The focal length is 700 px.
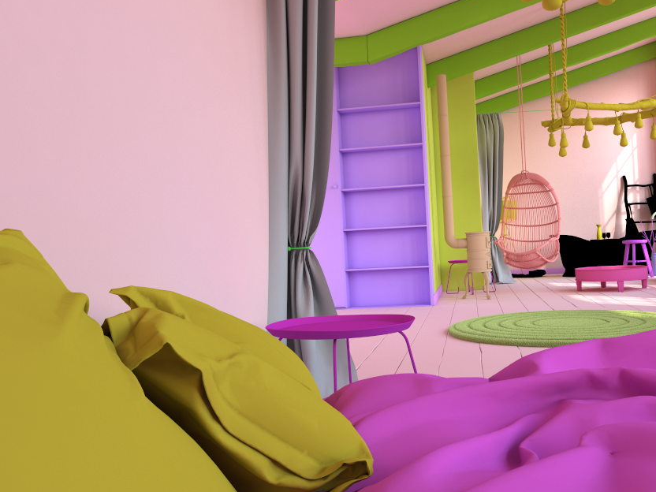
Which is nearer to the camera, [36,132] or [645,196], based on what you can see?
[36,132]

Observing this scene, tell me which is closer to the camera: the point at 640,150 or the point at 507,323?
the point at 507,323

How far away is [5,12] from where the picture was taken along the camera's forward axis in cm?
156

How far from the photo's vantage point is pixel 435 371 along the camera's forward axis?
4009 millimetres

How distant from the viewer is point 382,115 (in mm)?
8308

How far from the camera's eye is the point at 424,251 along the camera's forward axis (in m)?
8.23

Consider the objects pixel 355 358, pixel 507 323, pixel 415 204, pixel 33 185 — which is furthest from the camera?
pixel 415 204

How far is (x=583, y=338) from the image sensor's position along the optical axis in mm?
4622

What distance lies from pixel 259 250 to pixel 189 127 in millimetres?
901

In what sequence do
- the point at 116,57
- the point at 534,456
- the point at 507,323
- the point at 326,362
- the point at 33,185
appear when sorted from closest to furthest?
the point at 534,456 < the point at 33,185 < the point at 116,57 < the point at 326,362 < the point at 507,323

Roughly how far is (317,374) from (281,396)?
221 cm

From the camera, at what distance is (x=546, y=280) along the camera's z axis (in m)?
11.3

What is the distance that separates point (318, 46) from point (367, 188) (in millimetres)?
4498

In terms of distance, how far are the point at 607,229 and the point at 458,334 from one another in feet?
28.2

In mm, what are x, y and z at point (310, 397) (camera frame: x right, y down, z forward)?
(-32, 275, 1271)

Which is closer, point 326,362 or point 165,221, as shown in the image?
point 165,221

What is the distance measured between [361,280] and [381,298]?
12.6 inches

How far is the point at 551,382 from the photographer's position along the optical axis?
1.49 metres

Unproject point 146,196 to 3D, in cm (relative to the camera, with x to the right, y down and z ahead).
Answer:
(-56, -15, 219)

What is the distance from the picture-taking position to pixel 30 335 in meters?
0.83

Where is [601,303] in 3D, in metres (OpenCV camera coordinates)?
(2.89, 0.60, 7.30)

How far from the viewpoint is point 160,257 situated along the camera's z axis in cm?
226

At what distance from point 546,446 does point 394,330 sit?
1320mm
